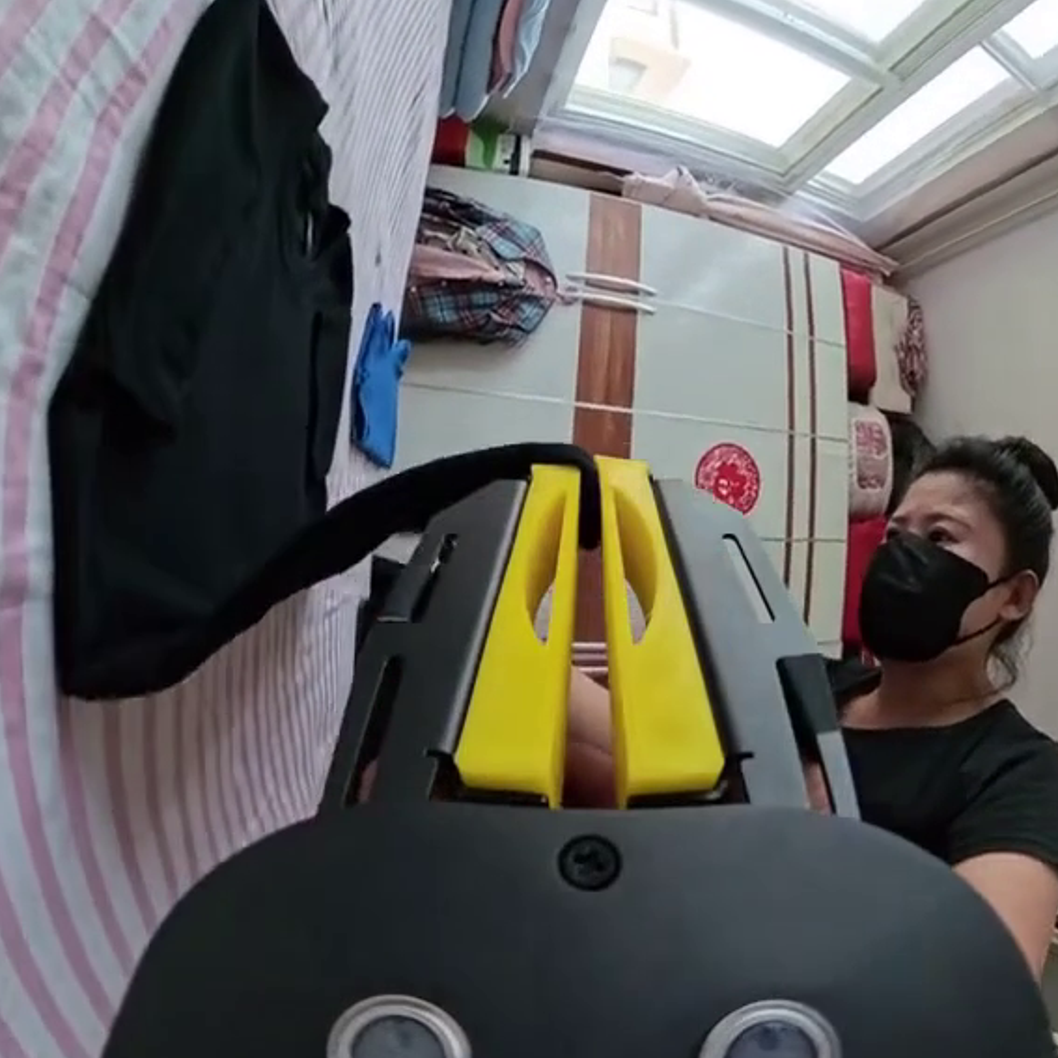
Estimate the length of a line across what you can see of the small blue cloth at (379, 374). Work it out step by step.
Real size ≈ 24.0 cm
Edge pixels: (368, 457), (388, 313)
Size in pixels = √((388 - 368)² + (457 - 313)²) = 145 px
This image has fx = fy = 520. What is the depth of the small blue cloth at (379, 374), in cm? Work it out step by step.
Depth = focal length × real size / size in pixels = 520 × 24.0 / 145 = 86.1 cm
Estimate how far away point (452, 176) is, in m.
1.820
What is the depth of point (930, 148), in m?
1.993
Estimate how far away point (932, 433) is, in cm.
229.2
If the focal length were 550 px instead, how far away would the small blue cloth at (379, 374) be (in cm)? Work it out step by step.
Depth = focal length × real size / size in pixels = 550 × 24.0 / 145 = 91.0 cm
